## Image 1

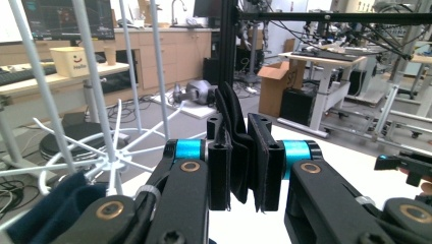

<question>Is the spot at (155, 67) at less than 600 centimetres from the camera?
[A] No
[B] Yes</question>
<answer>B</answer>
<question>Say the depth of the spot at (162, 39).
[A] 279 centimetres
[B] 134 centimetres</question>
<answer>A</answer>
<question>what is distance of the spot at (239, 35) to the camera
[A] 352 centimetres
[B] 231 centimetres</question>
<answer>A</answer>
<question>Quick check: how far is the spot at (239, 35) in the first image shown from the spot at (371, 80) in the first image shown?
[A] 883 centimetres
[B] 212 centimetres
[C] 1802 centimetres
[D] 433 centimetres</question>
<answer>B</answer>
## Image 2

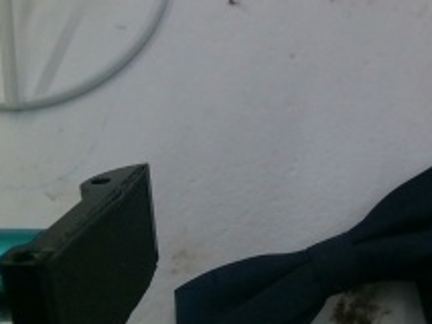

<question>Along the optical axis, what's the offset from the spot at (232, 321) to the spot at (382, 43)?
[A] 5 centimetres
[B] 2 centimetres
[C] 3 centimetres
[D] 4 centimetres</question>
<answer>A</answer>
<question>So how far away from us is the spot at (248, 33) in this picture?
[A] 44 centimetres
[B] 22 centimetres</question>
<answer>B</answer>
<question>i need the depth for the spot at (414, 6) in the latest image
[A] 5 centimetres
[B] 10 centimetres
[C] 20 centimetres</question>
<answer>C</answer>
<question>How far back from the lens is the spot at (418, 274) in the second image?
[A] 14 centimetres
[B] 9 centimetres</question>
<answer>A</answer>
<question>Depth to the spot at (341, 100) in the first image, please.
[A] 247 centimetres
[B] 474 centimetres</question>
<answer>A</answer>
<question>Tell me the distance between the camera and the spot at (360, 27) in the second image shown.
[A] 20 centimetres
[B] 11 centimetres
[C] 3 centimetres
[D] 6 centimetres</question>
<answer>A</answer>
